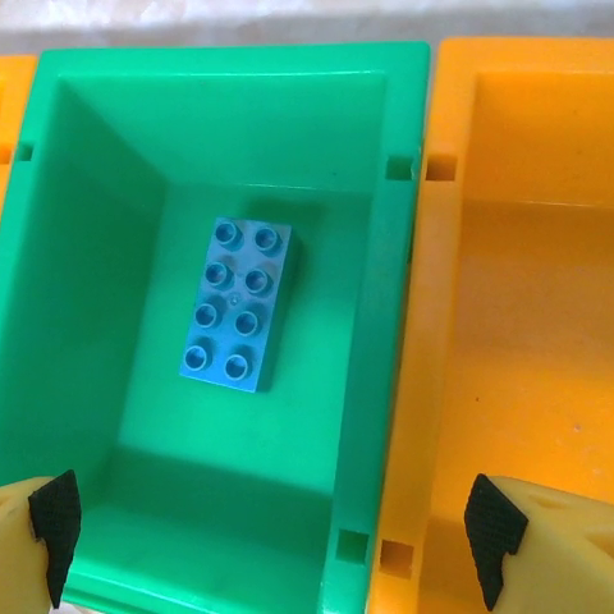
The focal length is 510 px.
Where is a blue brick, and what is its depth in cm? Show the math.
Position in the image: (238, 306)
Endpoints: (222, 385), (258, 221)
Span in pixels = √((258 - 222)² + (385 - 221)²) = 168 px
Physical span ≈ 6.3 cm
Distance = focal length × physical span / span in pixels = 510 × 6.3 / 168 = 19.1 cm
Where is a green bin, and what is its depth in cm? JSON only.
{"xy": [39, 256], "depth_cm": 15.7}
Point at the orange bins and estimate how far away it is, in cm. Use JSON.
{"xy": [574, 256], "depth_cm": 17.8}
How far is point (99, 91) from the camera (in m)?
0.162
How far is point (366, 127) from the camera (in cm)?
15.4
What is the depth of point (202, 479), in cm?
20.1
